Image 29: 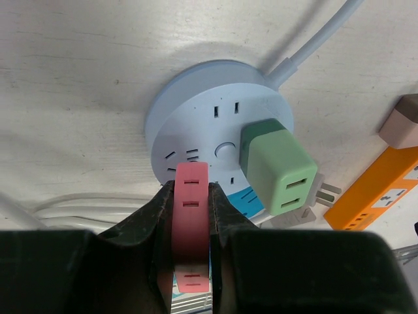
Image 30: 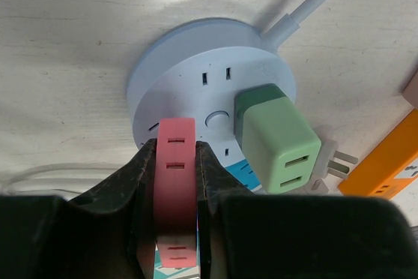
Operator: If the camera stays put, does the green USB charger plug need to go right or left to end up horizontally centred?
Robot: left
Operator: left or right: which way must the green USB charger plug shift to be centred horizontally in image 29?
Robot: left
